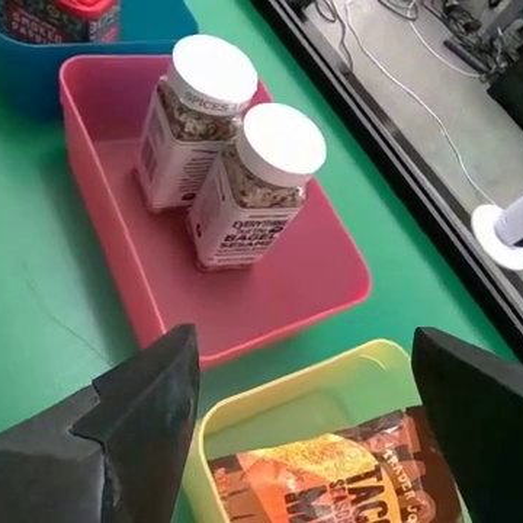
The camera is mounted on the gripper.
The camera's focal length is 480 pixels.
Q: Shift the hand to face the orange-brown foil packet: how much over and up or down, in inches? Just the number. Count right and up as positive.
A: (2, -5)
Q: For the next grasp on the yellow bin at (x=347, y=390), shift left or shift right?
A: right
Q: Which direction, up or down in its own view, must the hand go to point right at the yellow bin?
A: down
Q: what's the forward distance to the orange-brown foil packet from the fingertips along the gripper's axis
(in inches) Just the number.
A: 4
